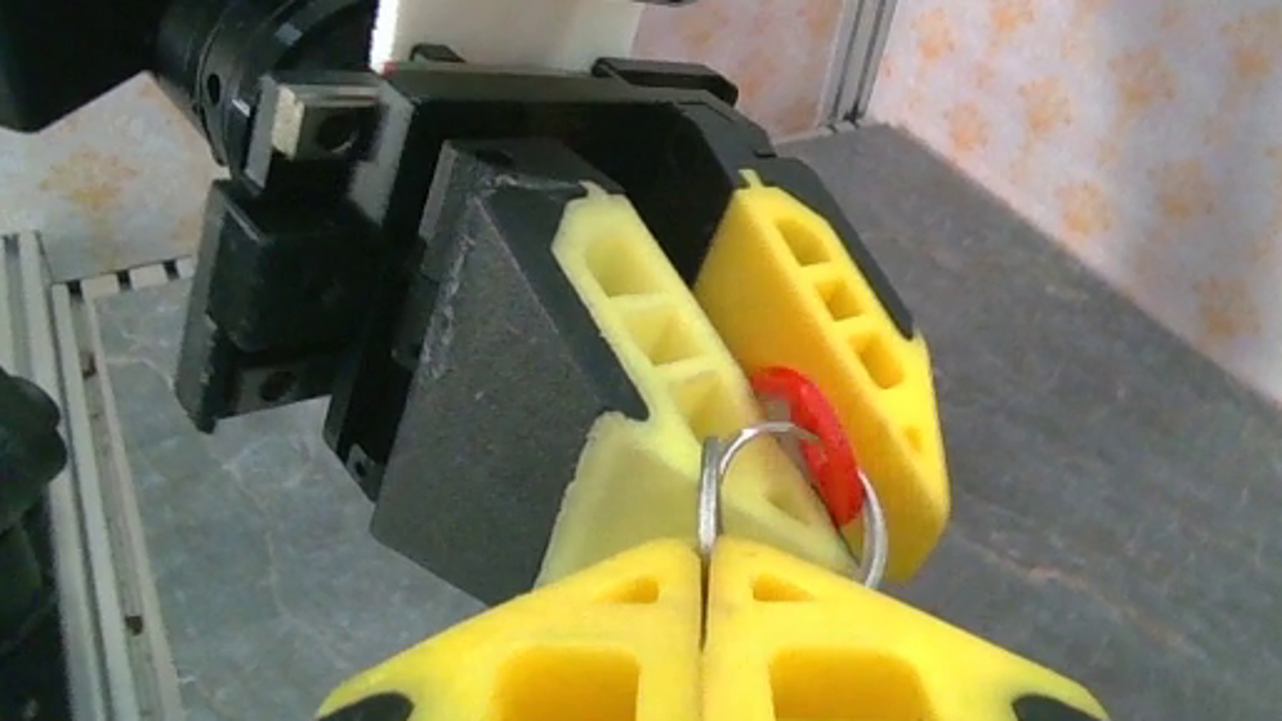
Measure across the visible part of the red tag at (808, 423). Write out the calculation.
Physical size ≈ 2.4 cm
Opposite edges: (775, 367), (861, 511)
Size in pixels = √((861 - 775)² + (511 - 367)²) = 168 px
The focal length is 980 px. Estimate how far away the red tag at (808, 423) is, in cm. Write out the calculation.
Distance from the camera = focal length · physical size / size in pixels = 980 · 2.4 / 168 = 14.0 cm
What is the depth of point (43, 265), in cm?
65.8
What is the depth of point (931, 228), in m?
0.84
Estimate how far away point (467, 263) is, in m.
0.13
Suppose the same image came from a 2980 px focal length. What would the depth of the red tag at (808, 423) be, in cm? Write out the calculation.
Distance from the camera = focal length · physical size / size in pixels = 2980 · 2.4 / 168 = 42.6 cm
